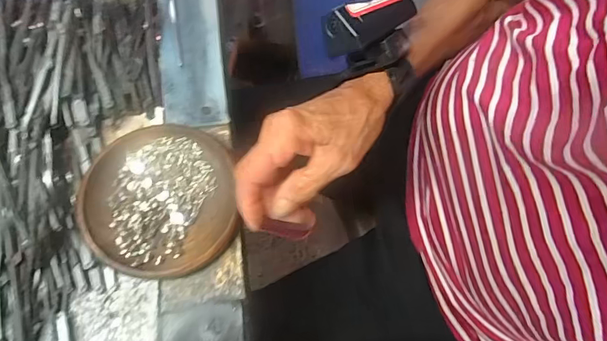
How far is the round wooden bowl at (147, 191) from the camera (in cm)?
31.3
